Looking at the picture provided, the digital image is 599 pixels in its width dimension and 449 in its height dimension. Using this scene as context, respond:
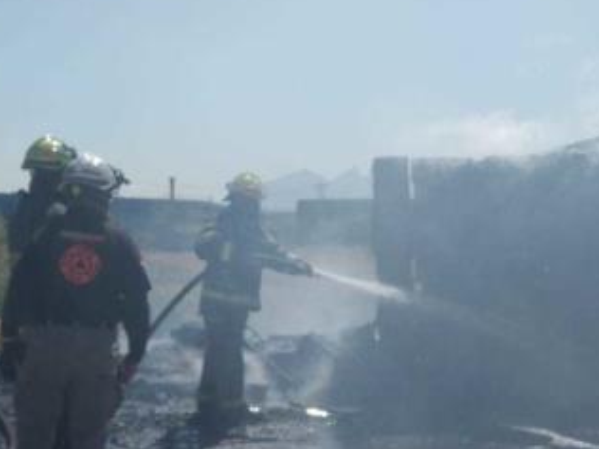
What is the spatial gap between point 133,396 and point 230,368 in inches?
76.2

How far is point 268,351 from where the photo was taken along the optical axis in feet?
48.5

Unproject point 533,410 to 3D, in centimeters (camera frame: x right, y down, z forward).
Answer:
(211, 168, 1263)

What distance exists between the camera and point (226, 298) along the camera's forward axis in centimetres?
1086

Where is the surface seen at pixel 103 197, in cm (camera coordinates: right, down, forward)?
(-96, -13, 680)

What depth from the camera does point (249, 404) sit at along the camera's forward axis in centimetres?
1197

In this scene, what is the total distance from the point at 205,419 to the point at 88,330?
4.37m

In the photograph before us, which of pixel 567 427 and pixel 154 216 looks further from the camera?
pixel 154 216

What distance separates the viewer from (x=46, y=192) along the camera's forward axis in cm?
773

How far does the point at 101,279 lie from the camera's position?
6.67 meters

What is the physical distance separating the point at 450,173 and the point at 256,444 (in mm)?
5320

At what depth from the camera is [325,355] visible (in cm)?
1427

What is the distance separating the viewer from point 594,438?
11.1 metres

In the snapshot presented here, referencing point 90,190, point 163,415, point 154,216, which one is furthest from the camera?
point 154,216

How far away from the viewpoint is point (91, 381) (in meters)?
6.60

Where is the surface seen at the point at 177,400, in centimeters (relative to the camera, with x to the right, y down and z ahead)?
(-110, 159, 1244)

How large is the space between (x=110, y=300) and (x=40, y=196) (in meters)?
1.29

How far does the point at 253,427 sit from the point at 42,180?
3917mm

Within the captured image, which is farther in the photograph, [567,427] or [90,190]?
[567,427]

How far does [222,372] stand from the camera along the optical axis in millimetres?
10876

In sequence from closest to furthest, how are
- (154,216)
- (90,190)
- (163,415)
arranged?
1. (90,190)
2. (163,415)
3. (154,216)

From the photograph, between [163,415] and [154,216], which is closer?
[163,415]

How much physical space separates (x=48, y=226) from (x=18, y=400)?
0.86 meters
